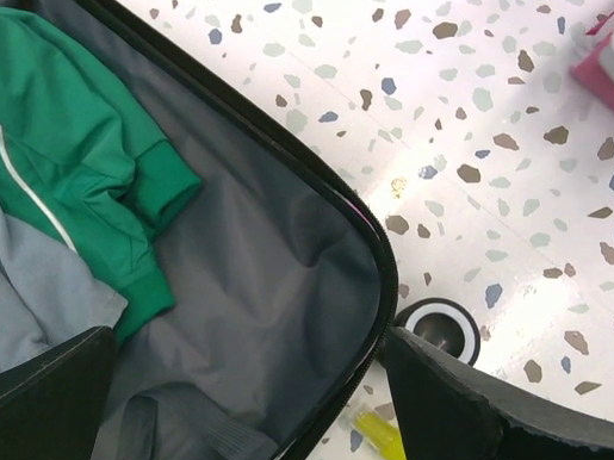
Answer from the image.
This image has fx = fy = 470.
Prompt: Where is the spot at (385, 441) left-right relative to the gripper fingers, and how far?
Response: 3.3 in to the right

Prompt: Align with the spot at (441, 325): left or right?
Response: right

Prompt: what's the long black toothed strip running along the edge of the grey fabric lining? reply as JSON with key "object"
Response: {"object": "zipper"}

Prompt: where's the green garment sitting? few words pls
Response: inside the open suitcase

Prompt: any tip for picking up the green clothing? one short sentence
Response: Pinch a raised fold of the fabric and lift slowly so it doesn't drag the grey cloth along.

